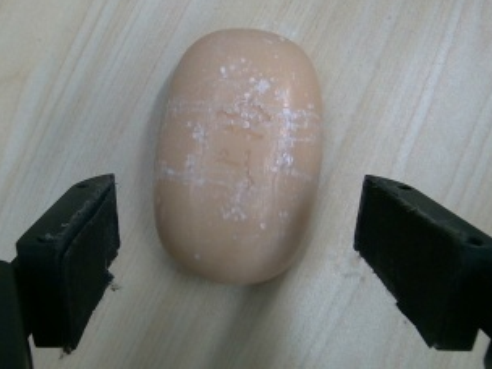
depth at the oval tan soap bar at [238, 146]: 4.6 inches
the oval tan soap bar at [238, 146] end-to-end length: 3.5 inches
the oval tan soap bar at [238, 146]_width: 2.2 inches
